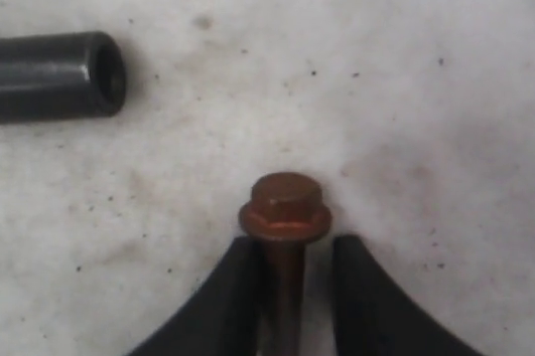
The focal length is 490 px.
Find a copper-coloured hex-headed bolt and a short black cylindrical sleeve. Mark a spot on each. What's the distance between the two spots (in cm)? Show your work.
Copper-coloured hex-headed bolt: at (284, 217), depth ~ 9.9 cm
Short black cylindrical sleeve: at (46, 76), depth ~ 9.3 cm
Gap across the image ~ 5.2 cm
Depth gap = 9.9 - 9.3 = 0.6 cm
Distance = sqrt(gap across the image**2 + depth gap**2) = sqrt(5.2**2 + 0.6**2) = 5.2 cm
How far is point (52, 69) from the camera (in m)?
0.09
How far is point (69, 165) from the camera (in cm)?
11.2
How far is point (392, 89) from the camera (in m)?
0.11
